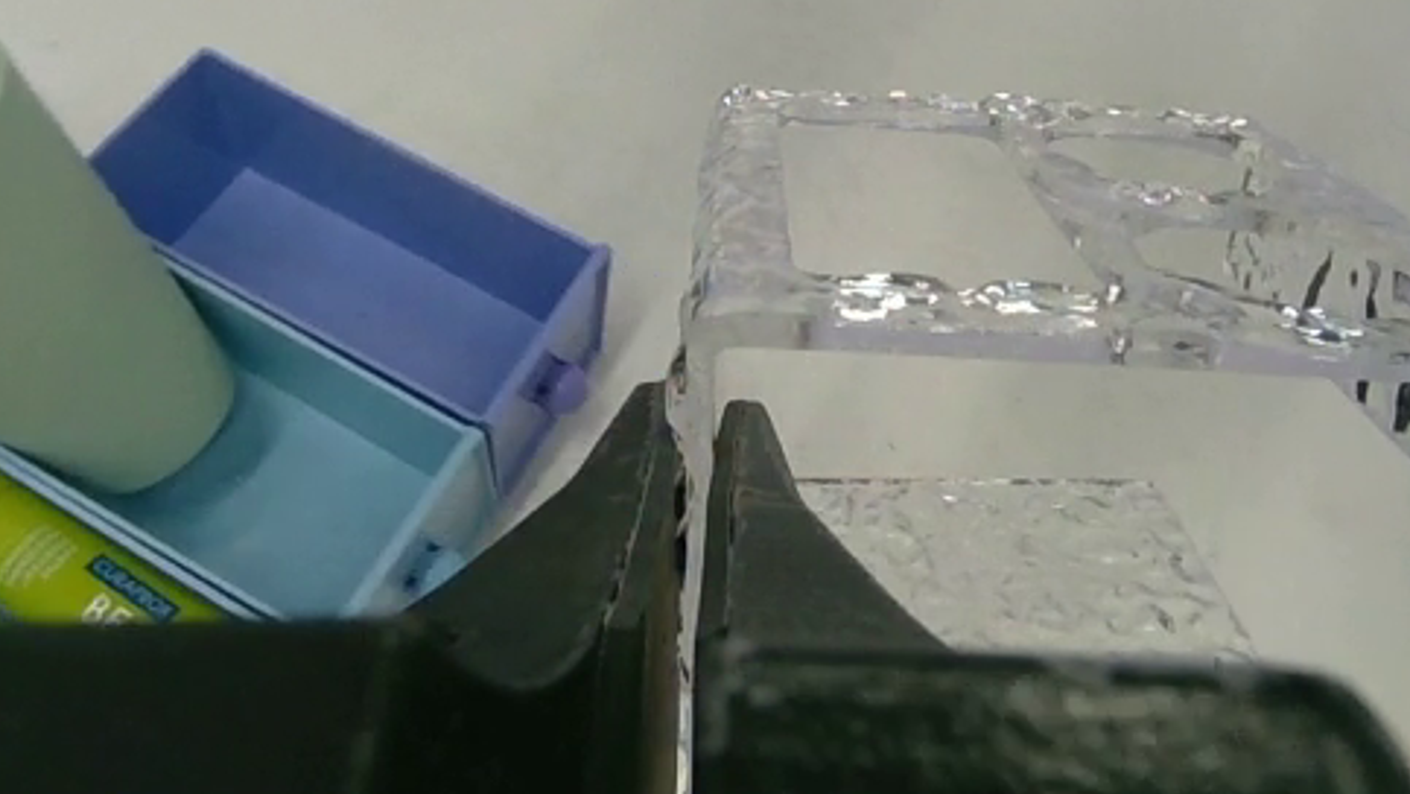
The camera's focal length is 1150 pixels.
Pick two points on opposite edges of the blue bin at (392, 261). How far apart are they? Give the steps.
Physical size ≈ 18.1 cm
Edge pixels: (162, 89), (586, 394)
Apparent size = √((586 − 162)² + (394 − 89)²) = 522 px
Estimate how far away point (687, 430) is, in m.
0.123
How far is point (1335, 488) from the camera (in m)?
0.460
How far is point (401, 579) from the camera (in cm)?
33.9
